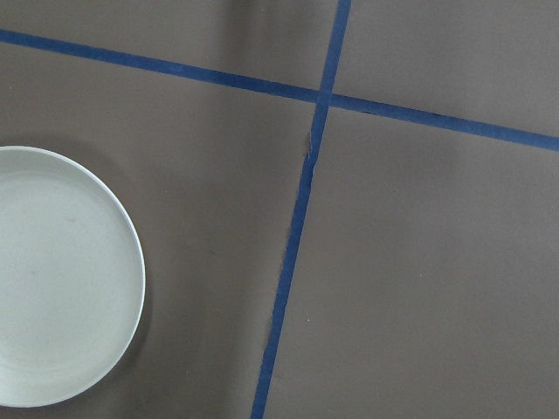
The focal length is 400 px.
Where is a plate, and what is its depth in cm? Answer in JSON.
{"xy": [72, 272], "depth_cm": 33.2}
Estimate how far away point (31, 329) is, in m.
0.333
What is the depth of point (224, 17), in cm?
32.3
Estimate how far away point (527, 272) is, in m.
0.317
